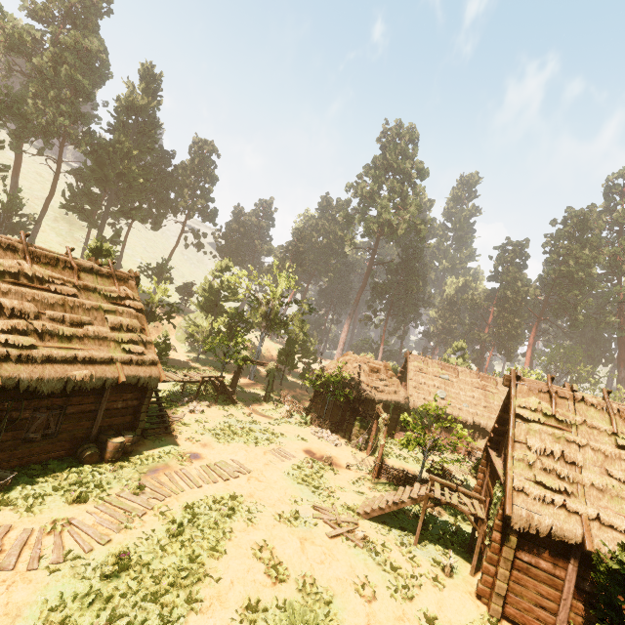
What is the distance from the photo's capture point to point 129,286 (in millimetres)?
16703

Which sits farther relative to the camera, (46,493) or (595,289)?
(595,289)

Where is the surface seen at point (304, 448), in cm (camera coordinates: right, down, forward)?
(-53, 874, 2005)

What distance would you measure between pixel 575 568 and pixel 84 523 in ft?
49.7

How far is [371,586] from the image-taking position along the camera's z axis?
34.1 feet

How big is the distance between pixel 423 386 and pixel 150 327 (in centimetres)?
3567

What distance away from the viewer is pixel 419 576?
11156 mm

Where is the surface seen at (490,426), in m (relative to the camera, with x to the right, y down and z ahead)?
(16.31, 10.41, 28.59)

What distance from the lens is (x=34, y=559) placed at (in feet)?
26.0

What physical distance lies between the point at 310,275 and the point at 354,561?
65296 millimetres

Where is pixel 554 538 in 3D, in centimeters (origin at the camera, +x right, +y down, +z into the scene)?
(762, 713, 985)

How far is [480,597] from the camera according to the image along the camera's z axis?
1077 cm

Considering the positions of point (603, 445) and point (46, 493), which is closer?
point (46, 493)

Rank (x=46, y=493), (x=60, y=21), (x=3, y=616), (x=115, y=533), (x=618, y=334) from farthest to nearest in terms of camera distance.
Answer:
1. (x=618, y=334)
2. (x=60, y=21)
3. (x=46, y=493)
4. (x=115, y=533)
5. (x=3, y=616)

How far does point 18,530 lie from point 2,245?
395 inches

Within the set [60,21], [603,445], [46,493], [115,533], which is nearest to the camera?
[115,533]

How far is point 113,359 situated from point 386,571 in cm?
1344

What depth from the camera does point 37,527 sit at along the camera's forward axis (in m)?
8.91

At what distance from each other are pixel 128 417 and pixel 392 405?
2124 centimetres

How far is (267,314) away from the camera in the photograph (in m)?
39.4

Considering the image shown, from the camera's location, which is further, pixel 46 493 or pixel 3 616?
pixel 46 493

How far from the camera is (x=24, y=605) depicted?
6984 mm

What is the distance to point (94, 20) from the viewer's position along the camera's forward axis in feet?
142
